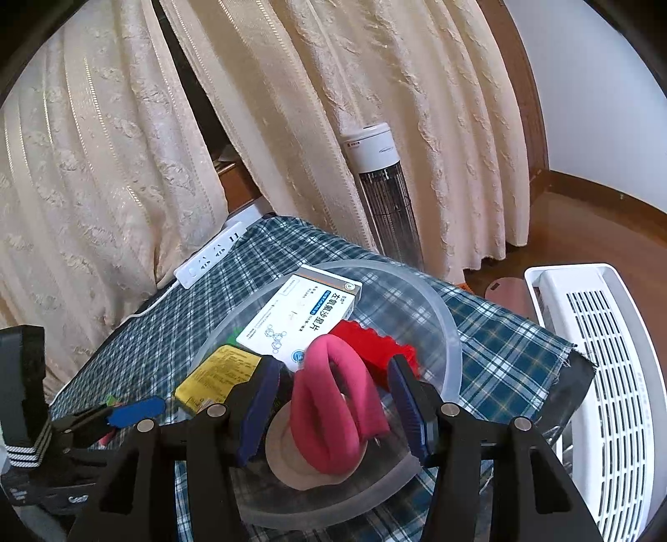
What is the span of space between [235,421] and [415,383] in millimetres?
68

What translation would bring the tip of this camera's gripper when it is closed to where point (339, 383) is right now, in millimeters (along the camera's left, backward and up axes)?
(-1, -15, -16)

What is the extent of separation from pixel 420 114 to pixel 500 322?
0.68 metres

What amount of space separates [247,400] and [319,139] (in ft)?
1.64

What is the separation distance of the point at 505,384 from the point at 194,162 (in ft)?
1.81

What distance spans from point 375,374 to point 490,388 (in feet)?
0.24

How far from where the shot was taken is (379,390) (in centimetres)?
15.5

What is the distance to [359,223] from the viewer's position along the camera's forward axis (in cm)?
57.2

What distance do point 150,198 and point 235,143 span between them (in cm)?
23.2

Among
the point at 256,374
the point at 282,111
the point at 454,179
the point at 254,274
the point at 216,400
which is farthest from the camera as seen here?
the point at 454,179

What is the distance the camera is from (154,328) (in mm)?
403

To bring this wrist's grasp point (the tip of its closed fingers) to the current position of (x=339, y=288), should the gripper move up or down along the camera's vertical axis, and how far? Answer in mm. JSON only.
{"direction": "up", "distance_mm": 41}

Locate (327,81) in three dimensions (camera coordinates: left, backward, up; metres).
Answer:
(0.020, -0.454, 0.501)

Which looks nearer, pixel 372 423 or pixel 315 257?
pixel 372 423

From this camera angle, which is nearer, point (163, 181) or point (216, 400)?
point (216, 400)

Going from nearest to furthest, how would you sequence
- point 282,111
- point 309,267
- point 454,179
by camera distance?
1. point 309,267
2. point 282,111
3. point 454,179

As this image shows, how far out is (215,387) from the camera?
0.476 ft

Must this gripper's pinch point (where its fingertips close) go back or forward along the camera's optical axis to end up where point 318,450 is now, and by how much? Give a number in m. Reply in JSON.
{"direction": "back", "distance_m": 0.019}

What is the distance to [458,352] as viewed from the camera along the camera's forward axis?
0.429 feet

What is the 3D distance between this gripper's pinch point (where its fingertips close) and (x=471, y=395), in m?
0.09

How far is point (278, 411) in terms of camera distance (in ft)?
0.51

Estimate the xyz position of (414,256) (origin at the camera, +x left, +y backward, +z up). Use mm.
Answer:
(-233, -726, 109)

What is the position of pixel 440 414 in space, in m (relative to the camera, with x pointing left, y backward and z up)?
(-0.035, -0.075, -0.041)

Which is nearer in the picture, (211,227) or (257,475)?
(257,475)

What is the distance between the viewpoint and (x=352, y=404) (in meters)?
0.13

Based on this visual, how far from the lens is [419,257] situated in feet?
2.46

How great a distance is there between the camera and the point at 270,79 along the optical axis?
0.37 m
